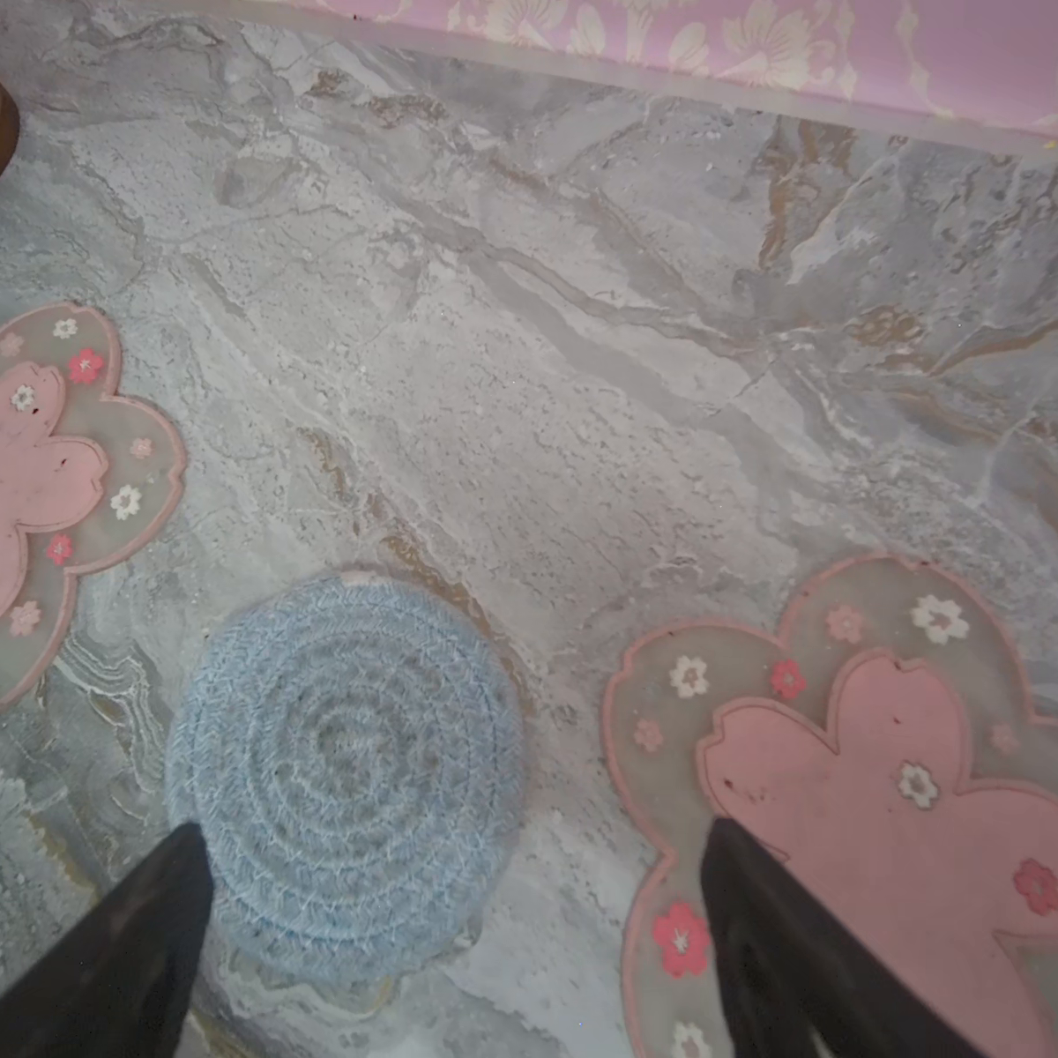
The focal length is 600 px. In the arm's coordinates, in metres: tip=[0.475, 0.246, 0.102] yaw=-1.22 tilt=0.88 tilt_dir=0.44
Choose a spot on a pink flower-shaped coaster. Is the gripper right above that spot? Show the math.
Pink flower-shaped coaster: at (8, 475)
Going straight down, the gripper lands at: (474, 827)
Gap right in the image ≈ -0.176 m
Gap up in the image ≈ 0.113 m
Image right, in the arm's axes = (cos(yaw), sin(yaw)) = (cos(-1.22), sin(-1.22)) = (0.344, -0.939)
Image up, in the arm's axes = (-sin(yaw), cos(yaw)) = (0.939, 0.344)
Move = gap right × image right + gap up × image up = -0.176 × (0.344, -0.939) + 0.113 × (0.939, 0.344) = (0.046, 0.204) m
Goal = tip + move = (0.475, 0.246) + (0.046, 0.204) = (0.521, 0.450) m
Length of the move = √(0.046² + 0.204²) = 0.209 m
Lined up (within 0.02 m)? 0.209 ≥ 0.02, so no
